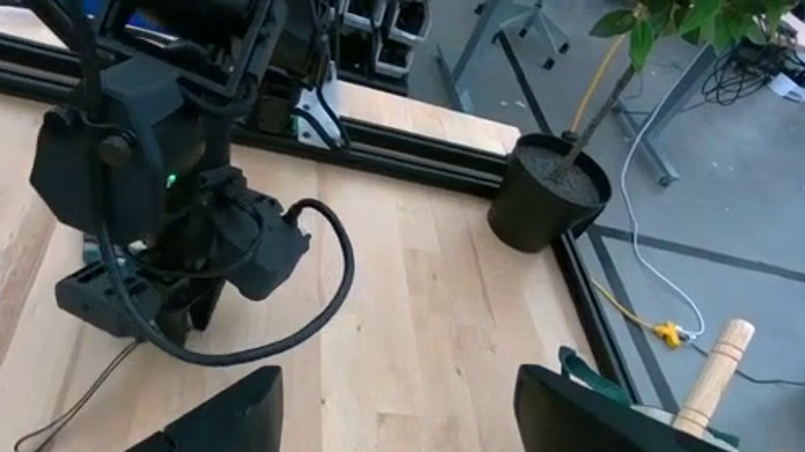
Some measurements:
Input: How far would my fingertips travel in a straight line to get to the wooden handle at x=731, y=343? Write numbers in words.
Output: thirty-two centimetres
